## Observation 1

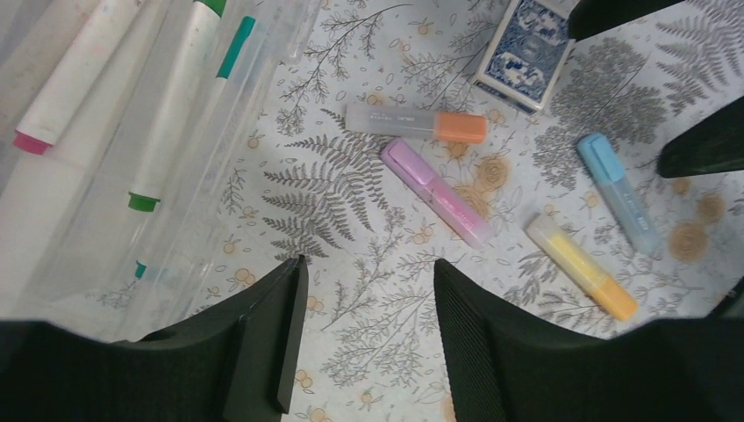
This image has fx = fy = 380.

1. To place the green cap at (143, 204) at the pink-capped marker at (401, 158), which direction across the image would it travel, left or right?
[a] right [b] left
[a]
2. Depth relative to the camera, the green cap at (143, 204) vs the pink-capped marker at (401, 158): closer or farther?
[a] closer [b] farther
[a]
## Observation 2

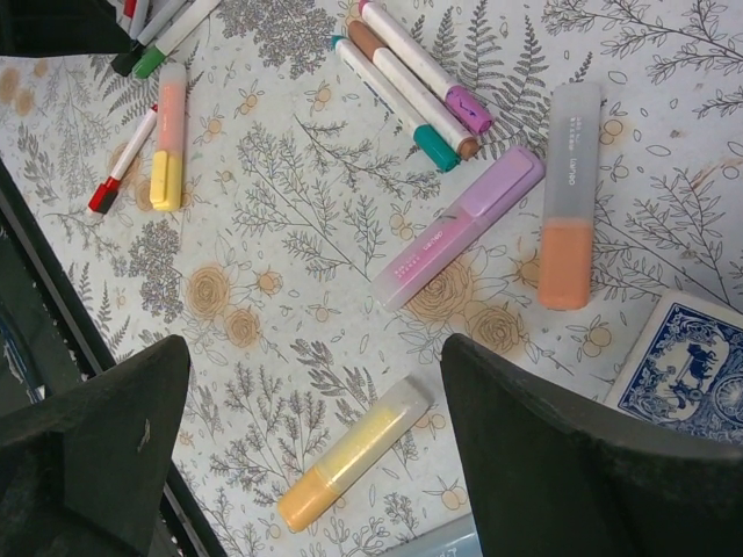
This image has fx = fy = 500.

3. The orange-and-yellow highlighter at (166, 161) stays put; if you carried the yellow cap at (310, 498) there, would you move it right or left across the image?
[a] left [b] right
[a]
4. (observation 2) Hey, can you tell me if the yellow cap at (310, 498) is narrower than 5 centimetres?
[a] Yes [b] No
[a]
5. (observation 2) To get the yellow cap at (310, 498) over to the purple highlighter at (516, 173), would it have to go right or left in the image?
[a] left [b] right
[b]
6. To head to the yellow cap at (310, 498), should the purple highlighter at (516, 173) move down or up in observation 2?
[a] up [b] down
[b]
